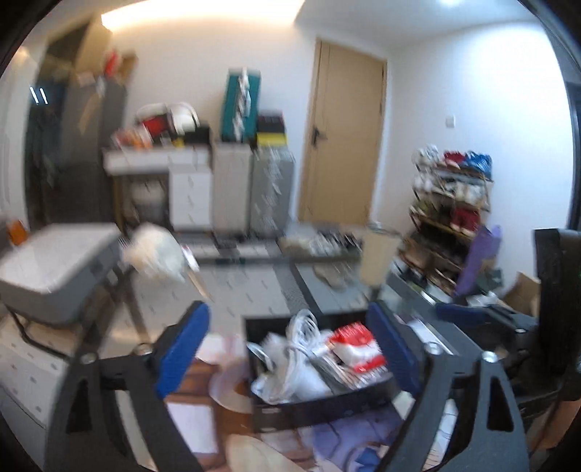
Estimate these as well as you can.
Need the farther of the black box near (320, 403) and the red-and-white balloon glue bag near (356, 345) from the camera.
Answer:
The red-and-white balloon glue bag
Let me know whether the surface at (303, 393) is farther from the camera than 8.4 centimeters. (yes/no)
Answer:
Yes
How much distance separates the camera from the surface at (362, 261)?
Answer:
46.5 centimeters
